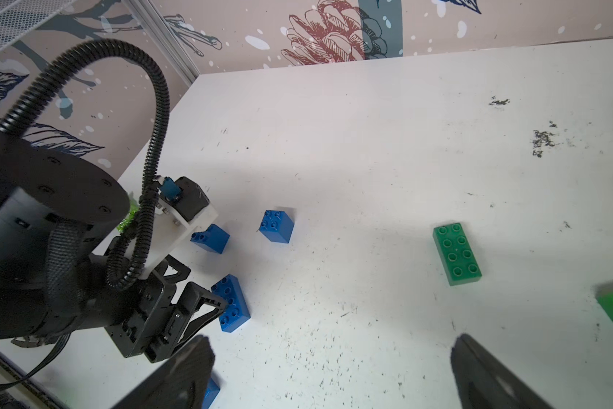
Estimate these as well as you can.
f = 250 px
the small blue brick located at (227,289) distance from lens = 33.6 cm.
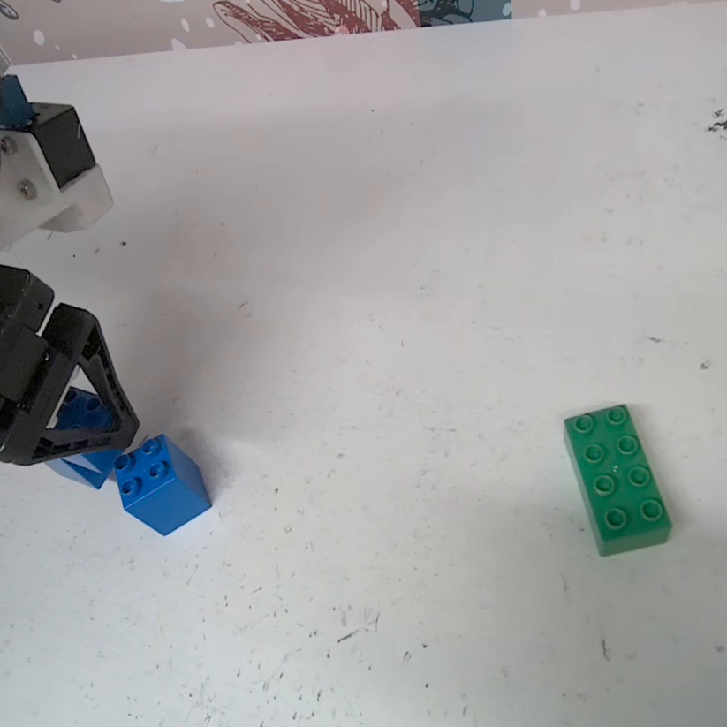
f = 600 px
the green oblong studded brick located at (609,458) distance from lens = 28.8 cm.
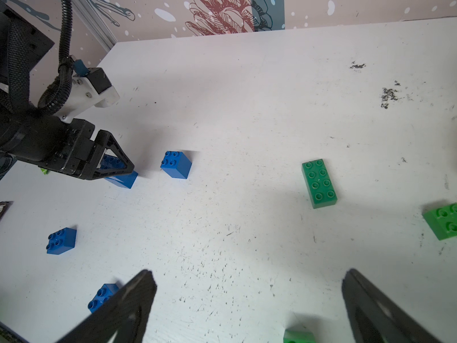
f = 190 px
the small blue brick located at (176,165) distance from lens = 32.5 cm.
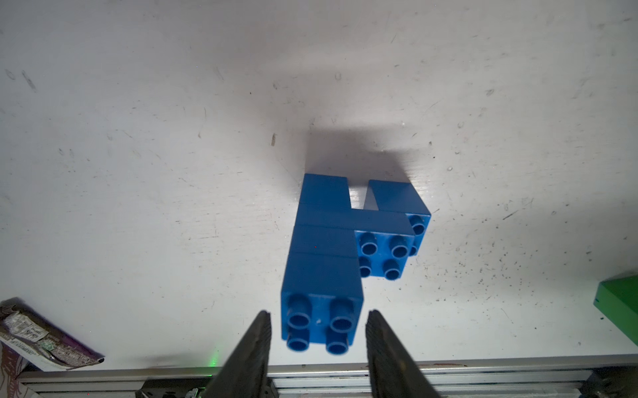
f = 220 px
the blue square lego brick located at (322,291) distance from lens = 8.5 cm.
